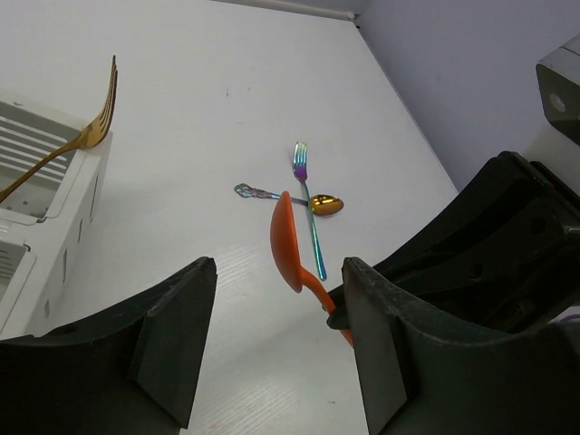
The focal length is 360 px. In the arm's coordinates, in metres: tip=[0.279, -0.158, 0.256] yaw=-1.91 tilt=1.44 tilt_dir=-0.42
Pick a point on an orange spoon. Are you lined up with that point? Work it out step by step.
Orange spoon: pixel (283, 228)
Spot straight below the gripper: (278, 261)
Gap right in the image ≈ -0.005 m
Gap up in the image ≈ 0.009 m
Image right, in the arm's axes = (cos(yaw), sin(yaw)) = (cos(-1.91), sin(-1.91)) = (-0.333, -0.943)
Image up, in the arm's axes = (-sin(yaw), cos(yaw)) = (0.943, -0.333)
Move = gap right · image right + gap up · image up = -0.005 · (-0.333, -0.943) + 0.009 · (0.943, -0.333) = (0.010, 0.002) m
New position = tip + move = (0.279, -0.158) + (0.010, 0.002) = (0.289, -0.156) m
Distance to move = √(0.010² + 0.002²) = 0.010 m
Lined up (within 0.02 m)? 0.010 < 0.02, so yes
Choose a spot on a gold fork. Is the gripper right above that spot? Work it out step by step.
Gold fork: pixel (93, 133)
Spot straight below the gripper: (278, 261)
Gap right in the image ≈ -0.093 m
Gap up in the image ≈ 0.114 m
Image right, in the arm's axes = (cos(yaw), sin(yaw)) = (cos(-1.91), sin(-1.91)) = (-0.333, -0.943)
Image up, in the arm's axes = (-sin(yaw), cos(yaw)) = (0.943, -0.333)
Move = gap right · image right + gap up · image up = -0.093 · (-0.333, -0.943) + 0.114 · (0.943, -0.333) = (0.138, 0.050) m
New position = tip + move = (0.279, -0.158) + (0.138, 0.050) = (0.417, -0.108) m
Distance to move = √(0.138² + 0.050²) = 0.147 m
Lined up (within 0.02 m)? 0.147 ≥ 0.02, so no
